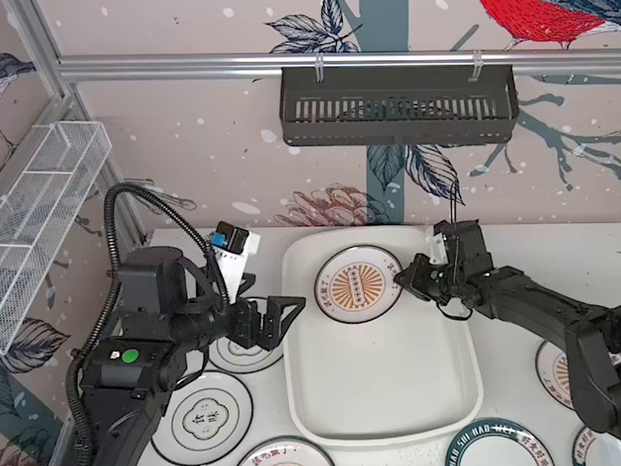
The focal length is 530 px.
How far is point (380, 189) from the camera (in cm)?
119.8
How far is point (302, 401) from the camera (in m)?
0.938
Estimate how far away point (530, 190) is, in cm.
120.6
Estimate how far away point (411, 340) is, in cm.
103.5
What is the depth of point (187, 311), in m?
0.612
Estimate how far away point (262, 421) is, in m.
0.943
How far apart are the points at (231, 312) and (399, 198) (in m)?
0.658
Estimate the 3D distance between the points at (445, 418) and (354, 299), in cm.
27.9
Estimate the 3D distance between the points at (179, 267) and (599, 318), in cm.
48.0
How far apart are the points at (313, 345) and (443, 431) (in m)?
0.323
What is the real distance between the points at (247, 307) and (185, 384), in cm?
11.5
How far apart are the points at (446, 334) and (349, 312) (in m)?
0.196
